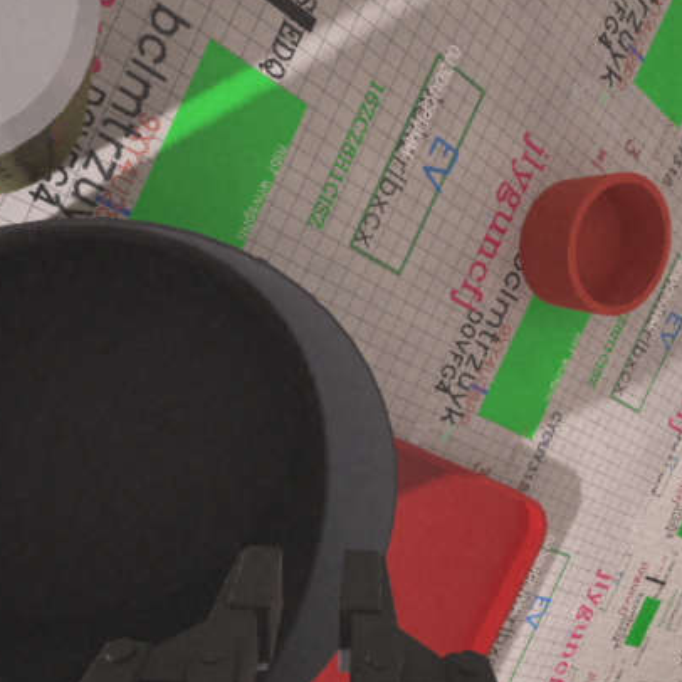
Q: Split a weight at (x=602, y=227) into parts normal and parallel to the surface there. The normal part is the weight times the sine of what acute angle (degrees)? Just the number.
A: 90
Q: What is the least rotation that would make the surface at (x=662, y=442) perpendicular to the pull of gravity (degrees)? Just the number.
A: 0
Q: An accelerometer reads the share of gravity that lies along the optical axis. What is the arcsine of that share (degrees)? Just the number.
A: 65
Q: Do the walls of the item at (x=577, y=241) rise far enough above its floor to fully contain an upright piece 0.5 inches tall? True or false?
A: True.
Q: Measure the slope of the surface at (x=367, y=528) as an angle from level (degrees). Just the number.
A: 90
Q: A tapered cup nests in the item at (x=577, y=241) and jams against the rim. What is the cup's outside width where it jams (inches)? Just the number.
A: 2.3
